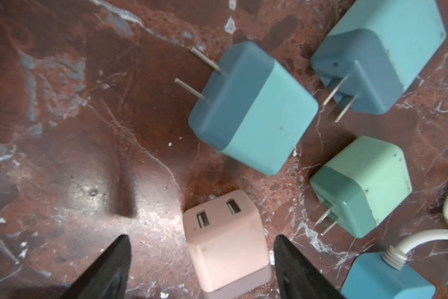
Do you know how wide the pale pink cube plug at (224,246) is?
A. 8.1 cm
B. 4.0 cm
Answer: B
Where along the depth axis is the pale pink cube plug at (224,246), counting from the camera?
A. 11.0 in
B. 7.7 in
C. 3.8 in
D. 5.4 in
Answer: C
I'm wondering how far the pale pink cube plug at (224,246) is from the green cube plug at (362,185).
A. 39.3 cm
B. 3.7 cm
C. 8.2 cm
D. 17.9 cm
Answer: C
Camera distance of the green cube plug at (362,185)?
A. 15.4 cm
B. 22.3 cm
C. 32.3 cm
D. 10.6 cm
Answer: D
